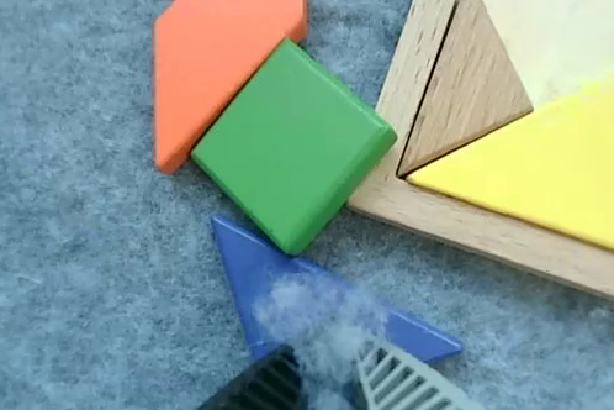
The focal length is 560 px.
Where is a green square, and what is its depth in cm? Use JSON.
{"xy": [296, 141], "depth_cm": 12.1}
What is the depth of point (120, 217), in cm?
13.5
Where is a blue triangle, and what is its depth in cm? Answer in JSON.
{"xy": [254, 263], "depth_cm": 12.5}
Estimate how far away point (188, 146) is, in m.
0.129
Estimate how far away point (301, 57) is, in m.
0.122
